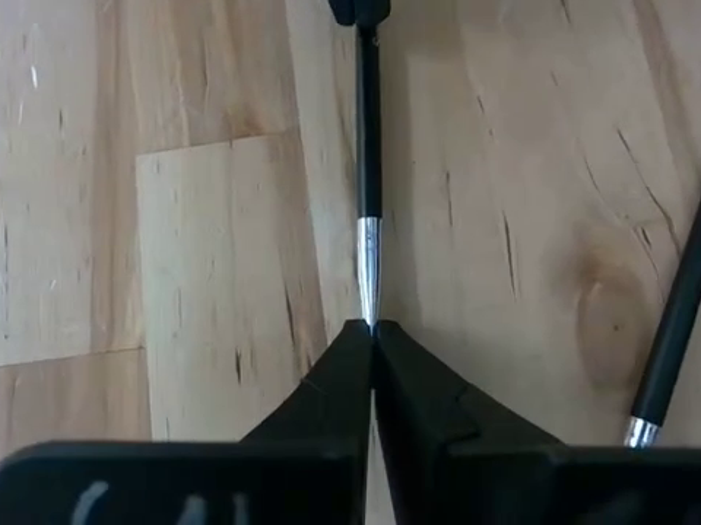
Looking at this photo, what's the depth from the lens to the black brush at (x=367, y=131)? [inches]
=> 3.8
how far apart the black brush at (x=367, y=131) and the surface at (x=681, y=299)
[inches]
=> 2.7
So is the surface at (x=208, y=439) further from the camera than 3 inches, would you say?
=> yes
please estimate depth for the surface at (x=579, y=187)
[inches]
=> 3.7
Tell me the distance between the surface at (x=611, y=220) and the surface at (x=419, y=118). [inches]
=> 1.7
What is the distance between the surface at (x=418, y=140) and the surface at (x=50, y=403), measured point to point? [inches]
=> 3.6
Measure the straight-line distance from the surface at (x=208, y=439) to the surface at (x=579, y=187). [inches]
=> 3.5
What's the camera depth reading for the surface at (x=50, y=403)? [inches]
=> 3.7
